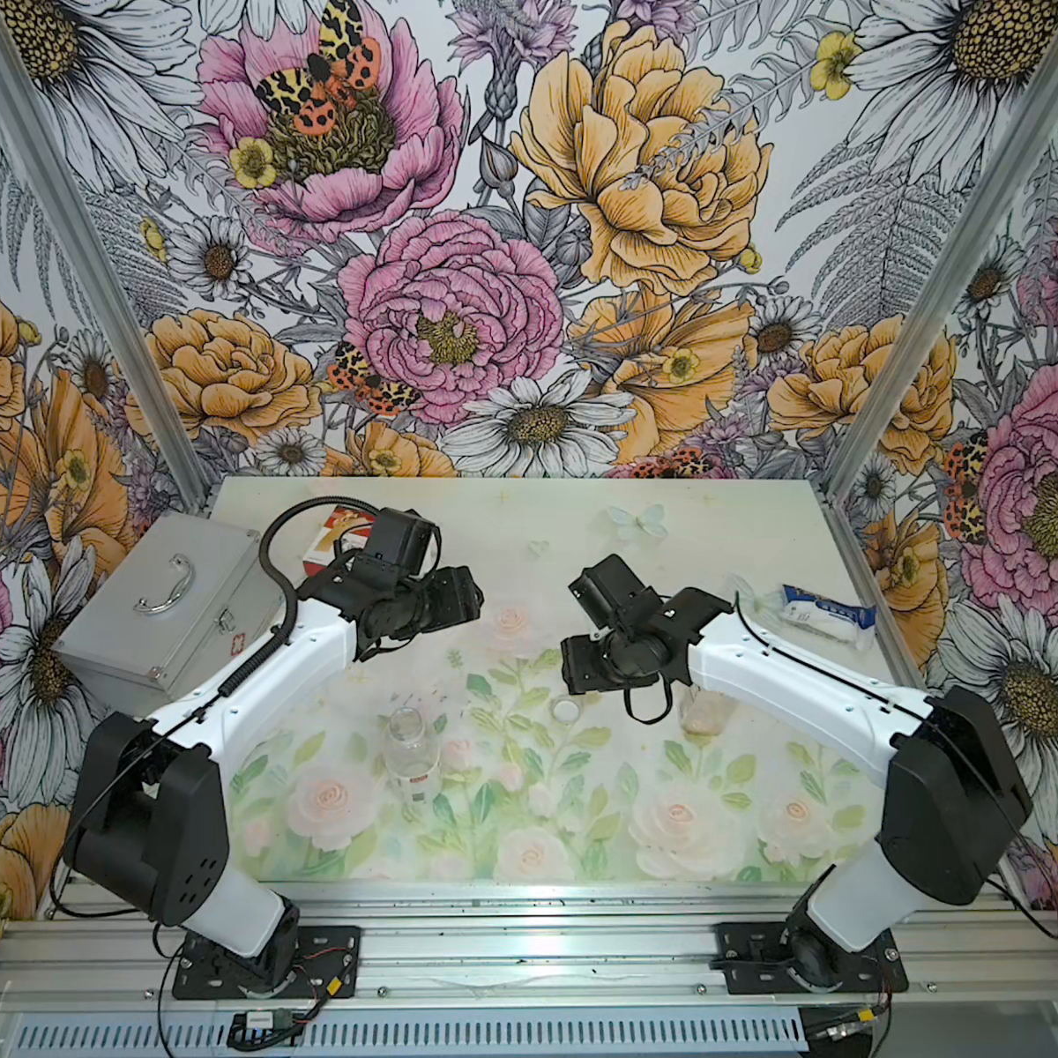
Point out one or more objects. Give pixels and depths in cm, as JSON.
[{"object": "blue white bandage packet", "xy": [797, 604], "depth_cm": 104.1}]
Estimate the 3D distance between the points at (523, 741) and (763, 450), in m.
0.70
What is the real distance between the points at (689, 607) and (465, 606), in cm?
26.8
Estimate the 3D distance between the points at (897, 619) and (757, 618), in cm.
25.2
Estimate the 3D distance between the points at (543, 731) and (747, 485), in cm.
64.9
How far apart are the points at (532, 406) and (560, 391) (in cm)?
5.4
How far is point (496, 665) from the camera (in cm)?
100.7
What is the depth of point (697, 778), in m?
0.90
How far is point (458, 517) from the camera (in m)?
1.22
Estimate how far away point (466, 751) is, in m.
0.92
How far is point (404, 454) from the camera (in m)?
1.23
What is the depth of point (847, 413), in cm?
116.4
